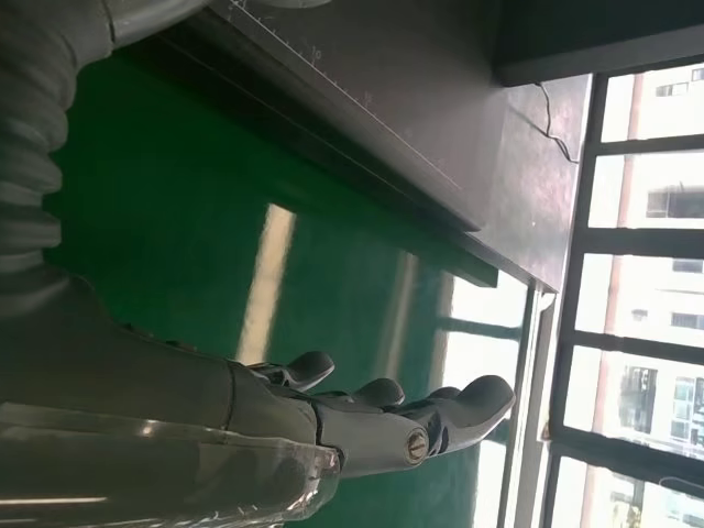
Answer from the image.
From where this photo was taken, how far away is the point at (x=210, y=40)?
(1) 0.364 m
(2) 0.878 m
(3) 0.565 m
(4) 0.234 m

4

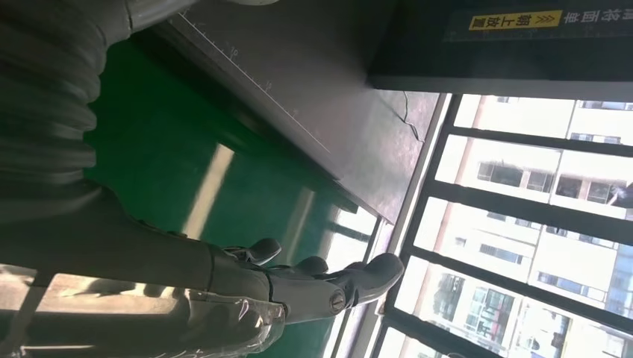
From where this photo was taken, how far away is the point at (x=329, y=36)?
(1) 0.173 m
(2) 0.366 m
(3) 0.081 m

2

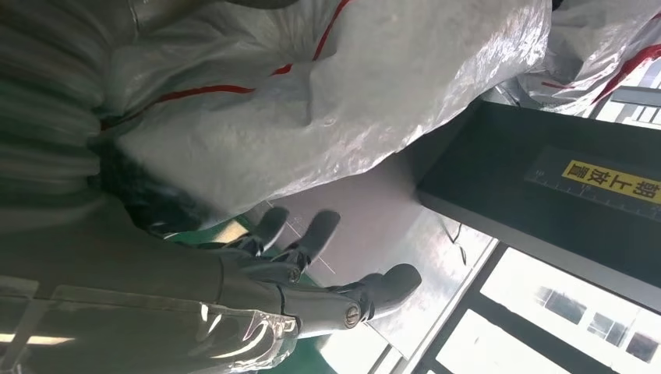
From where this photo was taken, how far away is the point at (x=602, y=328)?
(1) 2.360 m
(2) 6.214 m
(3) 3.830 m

1

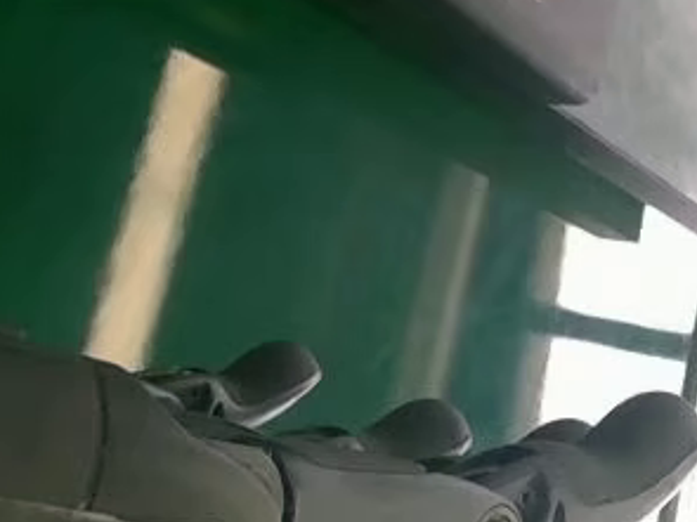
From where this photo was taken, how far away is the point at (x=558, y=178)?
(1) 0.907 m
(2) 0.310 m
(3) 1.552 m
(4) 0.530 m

4

